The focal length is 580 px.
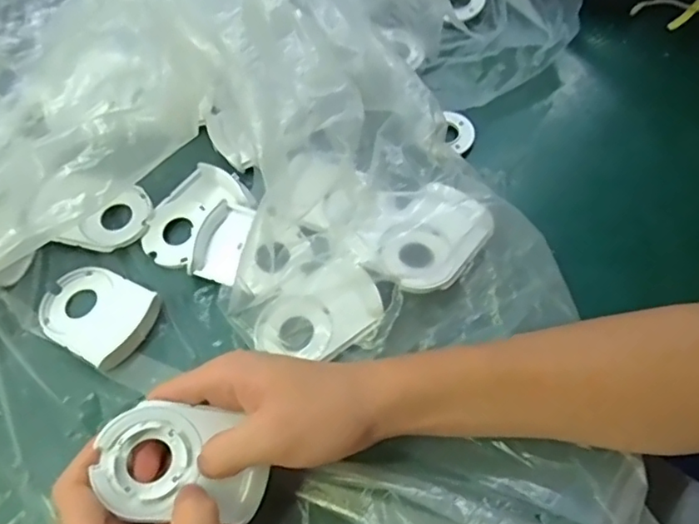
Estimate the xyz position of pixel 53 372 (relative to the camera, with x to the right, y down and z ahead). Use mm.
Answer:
(-190, 71, 379)

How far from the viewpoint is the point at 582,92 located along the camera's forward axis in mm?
464

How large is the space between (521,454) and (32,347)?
0.318 m

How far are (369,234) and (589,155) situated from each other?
0.200m

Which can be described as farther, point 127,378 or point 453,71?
point 453,71

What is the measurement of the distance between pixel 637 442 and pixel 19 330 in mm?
388

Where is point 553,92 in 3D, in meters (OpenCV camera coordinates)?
(0.165, -0.136, 0.463)

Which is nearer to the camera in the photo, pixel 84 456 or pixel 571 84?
pixel 84 456

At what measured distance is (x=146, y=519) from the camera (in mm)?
283

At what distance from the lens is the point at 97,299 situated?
403mm

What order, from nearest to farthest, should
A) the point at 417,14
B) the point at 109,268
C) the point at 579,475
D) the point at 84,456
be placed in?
the point at 84,456 → the point at 579,475 → the point at 109,268 → the point at 417,14

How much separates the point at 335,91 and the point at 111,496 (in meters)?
0.263

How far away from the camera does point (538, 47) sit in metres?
0.464

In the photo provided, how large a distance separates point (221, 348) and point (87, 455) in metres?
0.113

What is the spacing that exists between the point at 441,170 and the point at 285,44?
0.130m

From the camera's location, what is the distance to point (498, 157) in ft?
1.413

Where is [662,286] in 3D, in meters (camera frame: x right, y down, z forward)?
(0.216, 0.017, 0.393)

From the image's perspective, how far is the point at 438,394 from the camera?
28.9 centimetres

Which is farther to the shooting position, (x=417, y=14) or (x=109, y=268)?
(x=417, y=14)

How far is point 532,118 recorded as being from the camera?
1.474ft

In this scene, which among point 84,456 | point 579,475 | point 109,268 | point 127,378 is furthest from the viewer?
point 109,268

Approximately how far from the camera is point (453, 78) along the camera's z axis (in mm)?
472

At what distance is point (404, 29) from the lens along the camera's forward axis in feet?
1.564
